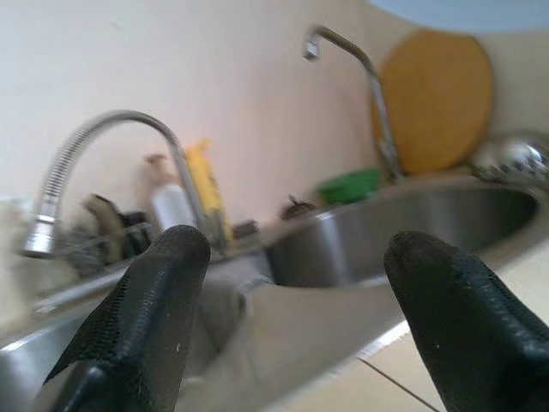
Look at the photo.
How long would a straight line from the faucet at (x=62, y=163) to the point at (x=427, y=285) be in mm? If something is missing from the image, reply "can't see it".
442 mm
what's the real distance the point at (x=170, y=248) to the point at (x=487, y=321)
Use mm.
68 mm
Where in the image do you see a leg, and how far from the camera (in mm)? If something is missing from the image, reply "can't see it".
can't see it
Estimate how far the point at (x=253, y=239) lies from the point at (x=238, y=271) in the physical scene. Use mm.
153 mm
